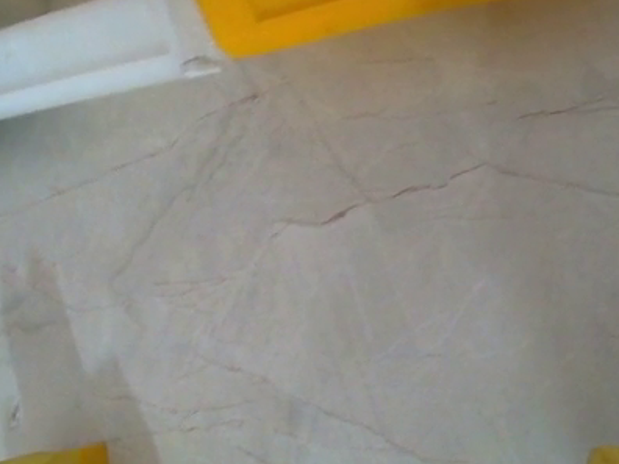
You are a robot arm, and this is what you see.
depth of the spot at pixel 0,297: 25.8cm
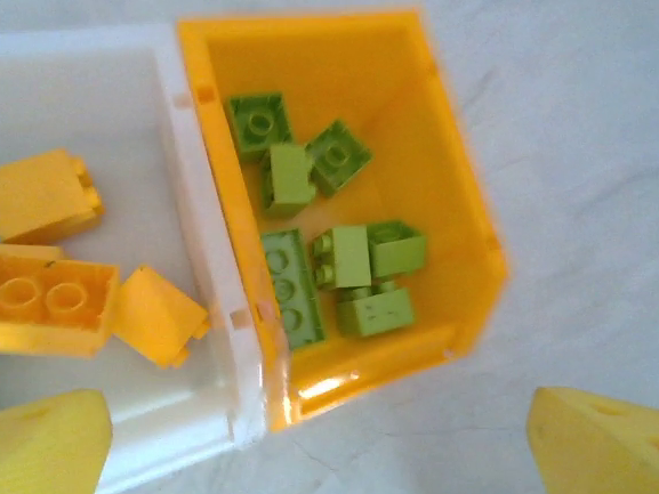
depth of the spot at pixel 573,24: 37.1cm
